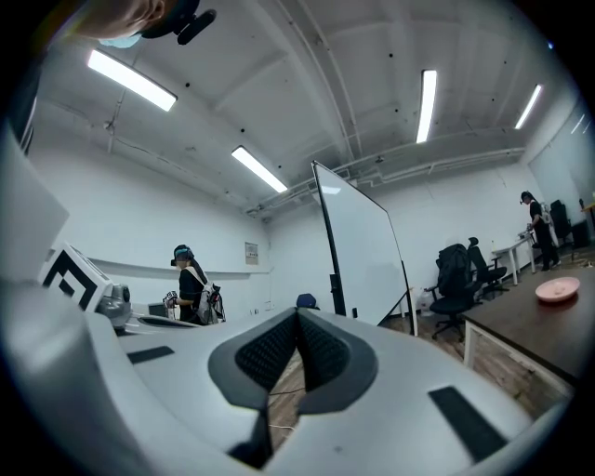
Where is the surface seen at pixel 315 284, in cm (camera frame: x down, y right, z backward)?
(116.2, 40.2, -340.5)

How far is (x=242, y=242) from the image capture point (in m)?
3.399

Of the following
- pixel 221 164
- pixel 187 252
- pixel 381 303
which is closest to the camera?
pixel 381 303

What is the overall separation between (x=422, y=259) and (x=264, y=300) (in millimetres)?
3968

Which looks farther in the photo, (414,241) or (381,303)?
(414,241)

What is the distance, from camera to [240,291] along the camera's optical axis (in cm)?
304.0

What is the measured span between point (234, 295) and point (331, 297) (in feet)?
7.388

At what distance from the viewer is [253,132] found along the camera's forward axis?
6.609 ft

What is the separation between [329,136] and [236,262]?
3.382 meters

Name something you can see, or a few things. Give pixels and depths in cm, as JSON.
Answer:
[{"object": "whiteboard", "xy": [363, 260], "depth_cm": 68.5}]

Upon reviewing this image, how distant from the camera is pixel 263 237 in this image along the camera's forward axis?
4.169m

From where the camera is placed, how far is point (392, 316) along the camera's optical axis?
2.426 meters

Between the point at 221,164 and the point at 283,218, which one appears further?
the point at 283,218

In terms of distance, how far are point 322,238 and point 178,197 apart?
3337mm

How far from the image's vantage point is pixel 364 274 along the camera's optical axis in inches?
25.65

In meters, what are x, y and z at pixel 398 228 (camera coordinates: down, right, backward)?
(-0.235, 2.210, -2.757)

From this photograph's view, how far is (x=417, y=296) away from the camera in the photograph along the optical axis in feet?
7.481

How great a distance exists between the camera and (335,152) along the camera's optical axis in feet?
8.910
